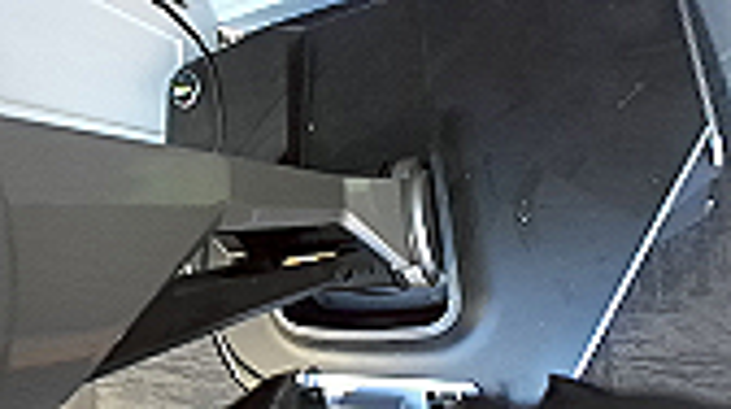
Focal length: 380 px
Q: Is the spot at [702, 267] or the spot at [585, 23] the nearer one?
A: The spot at [585, 23]
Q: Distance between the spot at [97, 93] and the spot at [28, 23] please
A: Roughly 11.2 cm
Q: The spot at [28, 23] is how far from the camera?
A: Roughly 49.4 cm
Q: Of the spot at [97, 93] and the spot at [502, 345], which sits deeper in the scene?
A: The spot at [97, 93]
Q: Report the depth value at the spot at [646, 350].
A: Roughly 57.2 cm
